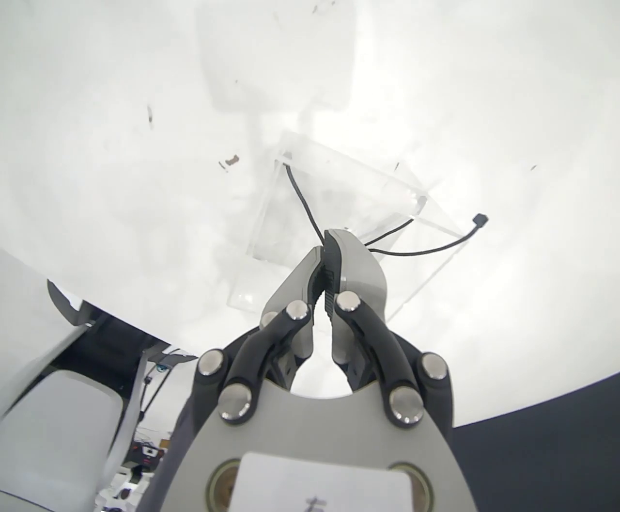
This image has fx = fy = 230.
In the comparison between point (x=430, y=278) and point (x=217, y=388), the closer to the camera is point (x=217, y=388).
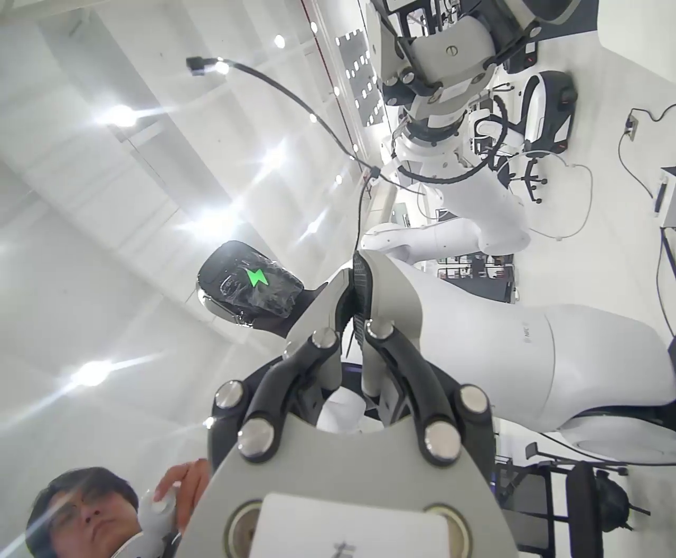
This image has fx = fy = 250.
In the comparison between point (x=166, y=204) and point (x=256, y=14), the closer to the camera is point (x=166, y=204).
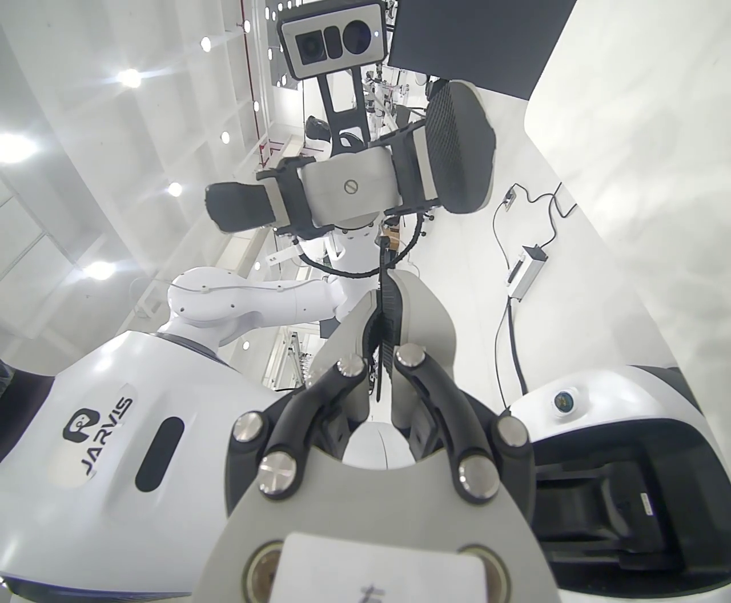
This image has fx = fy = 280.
In the comparison between point (x=198, y=122) and point (x=517, y=332), the closer to the camera is point (x=517, y=332).
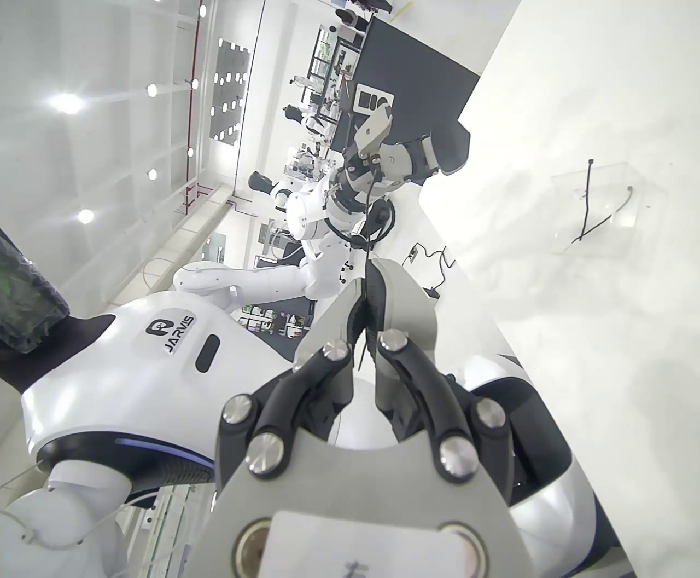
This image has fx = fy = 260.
In the comparison between point (x=460, y=375) and point (x=98, y=299), the closer to the camera is point (x=460, y=375).
